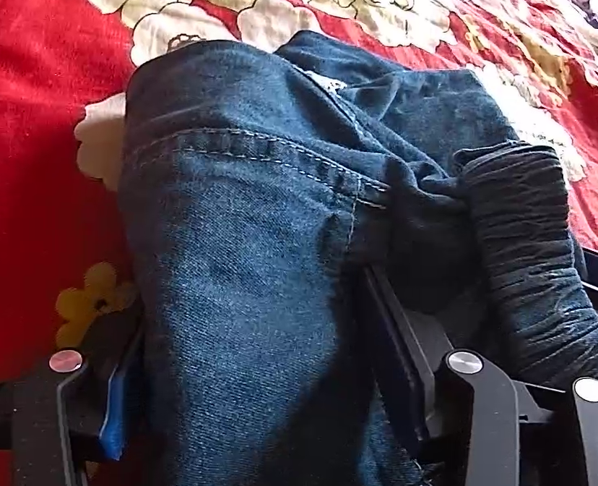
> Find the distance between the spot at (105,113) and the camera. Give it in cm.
About 14 centimetres.
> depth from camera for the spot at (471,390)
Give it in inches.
About 3 inches.
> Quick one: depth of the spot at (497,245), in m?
About 0.12 metres.
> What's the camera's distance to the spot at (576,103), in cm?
About 32 centimetres.
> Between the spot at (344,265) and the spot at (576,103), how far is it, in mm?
About 341 millimetres.
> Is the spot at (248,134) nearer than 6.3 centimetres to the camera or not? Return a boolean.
False
